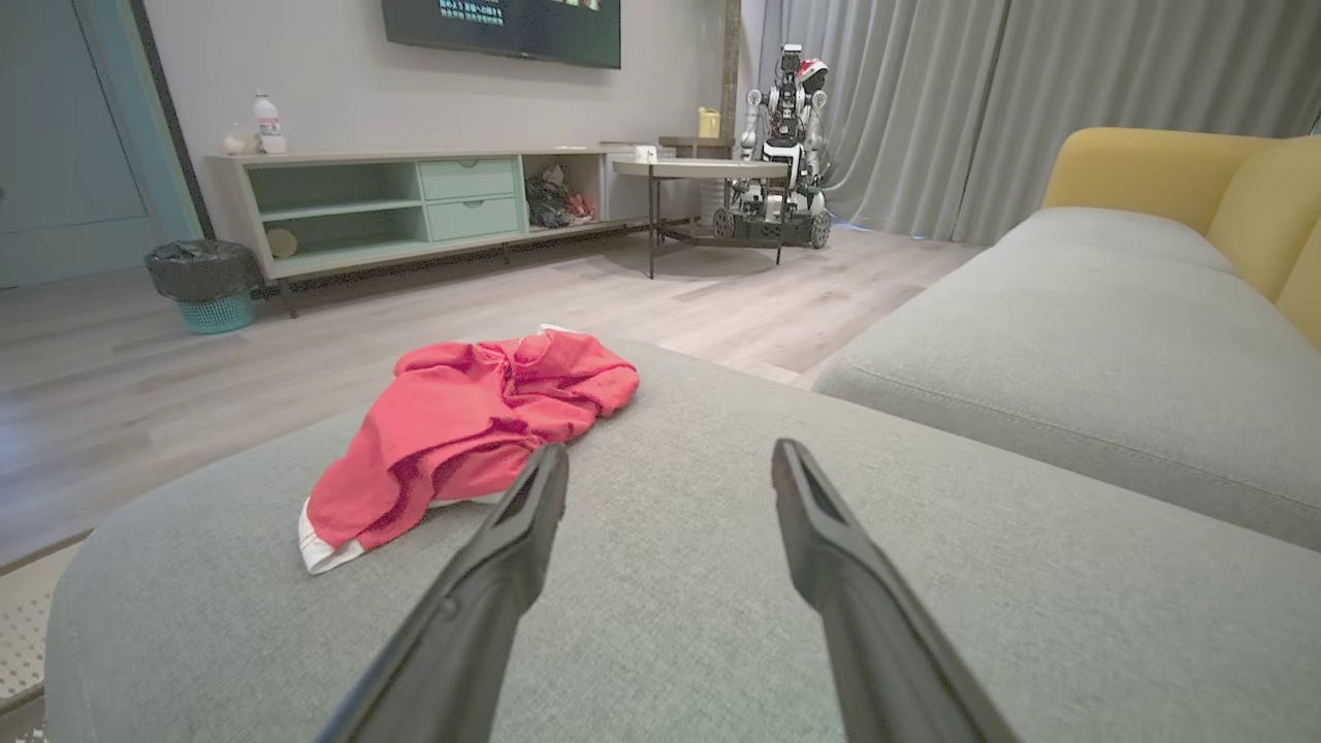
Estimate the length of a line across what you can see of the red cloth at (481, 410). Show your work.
Physical span ~ 22.3 cm
Edges: (316, 483), (611, 353)
Apparent span = sqrt((611 - 316)**2 + (483 - 353)**2) = 322 px
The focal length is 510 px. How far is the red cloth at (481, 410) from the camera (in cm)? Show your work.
Depth = focal length * physical span / apparent span = 510 * 22.3 / 322 = 35.3 cm
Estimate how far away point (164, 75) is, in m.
1.544
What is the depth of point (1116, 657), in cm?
19.8
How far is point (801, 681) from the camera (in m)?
0.194
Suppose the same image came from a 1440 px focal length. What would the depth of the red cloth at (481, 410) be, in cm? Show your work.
Depth = focal length * physical span / apparent span = 1440 * 22.3 / 322 = 99.7 cm
